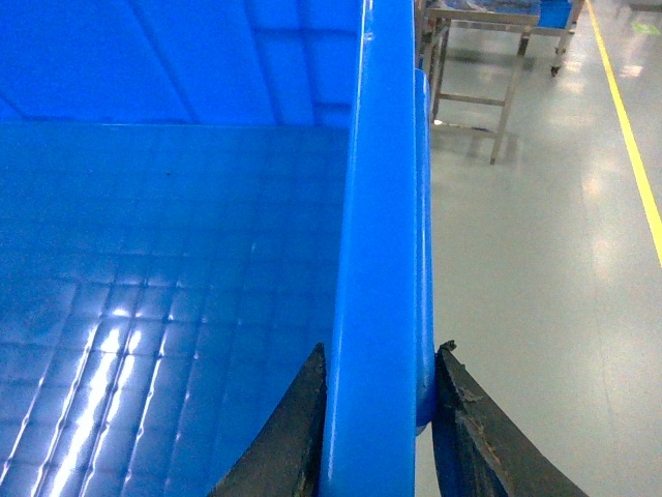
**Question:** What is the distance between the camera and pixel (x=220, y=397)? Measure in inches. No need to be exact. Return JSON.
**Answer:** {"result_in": 9}

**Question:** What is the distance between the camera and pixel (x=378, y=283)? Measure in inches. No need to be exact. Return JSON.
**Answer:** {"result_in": 3}

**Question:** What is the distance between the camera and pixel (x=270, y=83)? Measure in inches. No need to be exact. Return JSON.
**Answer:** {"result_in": 10}

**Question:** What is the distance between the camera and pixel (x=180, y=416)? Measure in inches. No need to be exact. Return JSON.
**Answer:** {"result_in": 9}

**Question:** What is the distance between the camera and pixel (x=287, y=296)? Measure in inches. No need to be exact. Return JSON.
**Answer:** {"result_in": 10}

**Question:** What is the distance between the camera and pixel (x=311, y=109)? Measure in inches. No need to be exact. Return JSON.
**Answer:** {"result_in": 11}

